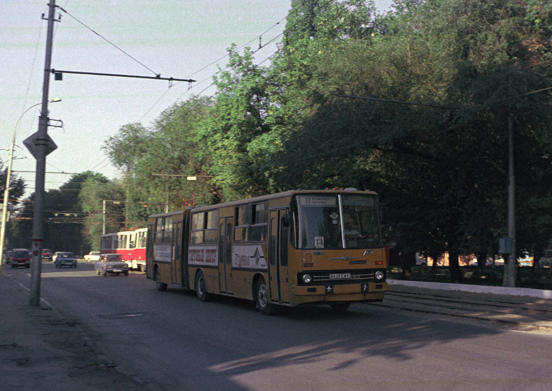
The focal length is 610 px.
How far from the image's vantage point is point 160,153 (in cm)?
5384

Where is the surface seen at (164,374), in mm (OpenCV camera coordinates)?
(-1547, 2478, 8516)

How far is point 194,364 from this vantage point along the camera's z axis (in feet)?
30.2

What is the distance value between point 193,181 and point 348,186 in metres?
23.2

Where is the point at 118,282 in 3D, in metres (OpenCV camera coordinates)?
(-8.18, 4.53, 31.97)

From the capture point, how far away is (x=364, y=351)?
9992mm

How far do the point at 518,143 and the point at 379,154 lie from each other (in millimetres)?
6640

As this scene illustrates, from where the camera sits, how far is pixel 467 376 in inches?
312

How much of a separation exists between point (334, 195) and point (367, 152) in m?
13.0

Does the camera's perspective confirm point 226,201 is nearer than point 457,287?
No

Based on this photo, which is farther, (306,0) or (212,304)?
(306,0)

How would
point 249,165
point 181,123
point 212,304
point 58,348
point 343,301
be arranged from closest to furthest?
point 58,348, point 343,301, point 212,304, point 249,165, point 181,123

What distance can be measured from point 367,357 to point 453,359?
4.22ft

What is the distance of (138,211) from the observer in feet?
214

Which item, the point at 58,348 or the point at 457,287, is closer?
the point at 58,348

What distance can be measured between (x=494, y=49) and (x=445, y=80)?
2328 mm

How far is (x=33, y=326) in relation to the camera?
42.0 ft

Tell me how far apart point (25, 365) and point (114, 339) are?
10.2 feet

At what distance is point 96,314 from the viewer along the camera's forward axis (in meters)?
16.3

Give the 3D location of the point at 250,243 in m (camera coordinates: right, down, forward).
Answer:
(-0.68, 1.29, 16.52)

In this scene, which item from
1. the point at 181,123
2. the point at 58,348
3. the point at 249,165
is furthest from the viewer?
the point at 181,123

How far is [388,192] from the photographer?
108ft

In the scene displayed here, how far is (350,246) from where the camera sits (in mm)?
14469
